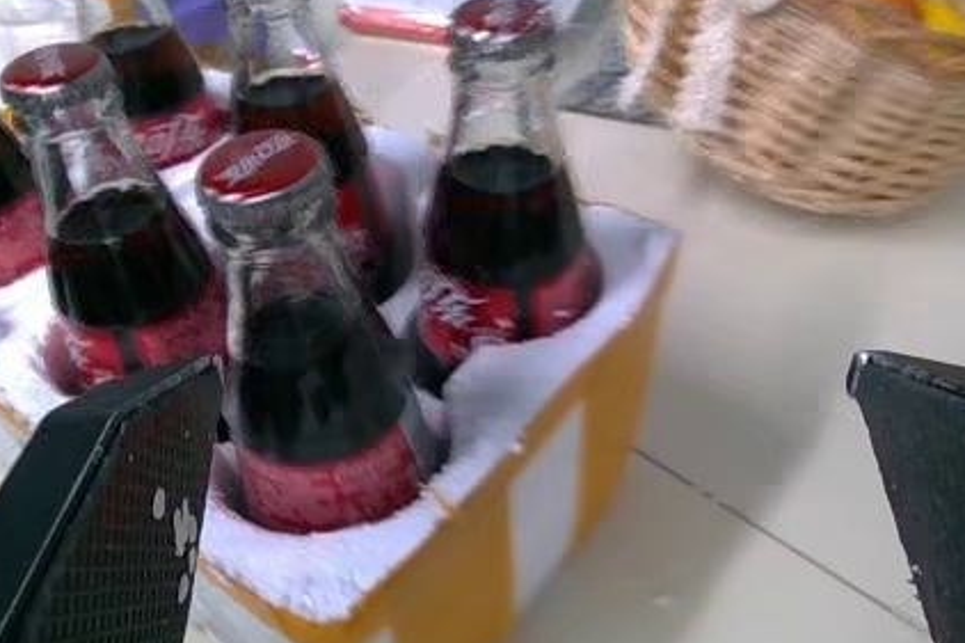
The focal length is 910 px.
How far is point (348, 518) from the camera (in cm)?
22.3
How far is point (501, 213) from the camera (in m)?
0.244
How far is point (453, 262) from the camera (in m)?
0.257
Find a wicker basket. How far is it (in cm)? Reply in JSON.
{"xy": [860, 108], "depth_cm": 38.0}
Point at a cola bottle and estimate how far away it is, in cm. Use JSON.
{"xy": [511, 275], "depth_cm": 25.0}
